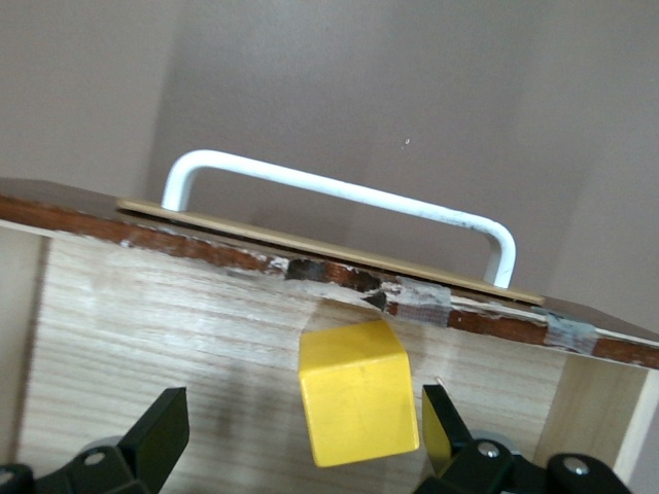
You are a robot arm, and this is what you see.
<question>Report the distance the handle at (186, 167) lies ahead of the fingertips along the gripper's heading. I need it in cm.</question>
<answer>The forward offset of the handle at (186, 167) from the gripper's fingertips along the gripper's axis is 2.4 centimeters.</answer>
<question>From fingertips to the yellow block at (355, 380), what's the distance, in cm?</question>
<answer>Right now, the yellow block at (355, 380) is 2.3 centimeters from the gripper tips.</answer>
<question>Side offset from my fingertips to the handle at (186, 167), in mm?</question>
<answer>Centering the tool tip on the handle at (186, 167) calls for a sideways translation of 53 millimeters left.</answer>
